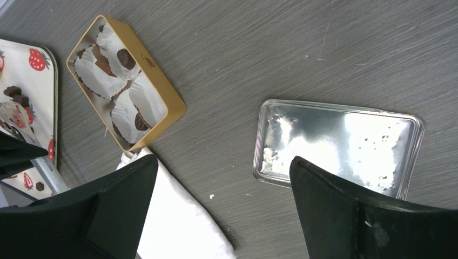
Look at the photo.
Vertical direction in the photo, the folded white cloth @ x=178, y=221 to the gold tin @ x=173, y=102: up.
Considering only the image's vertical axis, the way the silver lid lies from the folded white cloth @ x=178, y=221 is up.
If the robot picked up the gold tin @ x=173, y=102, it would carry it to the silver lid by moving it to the right in the frame.
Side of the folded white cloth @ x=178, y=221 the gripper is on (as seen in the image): right
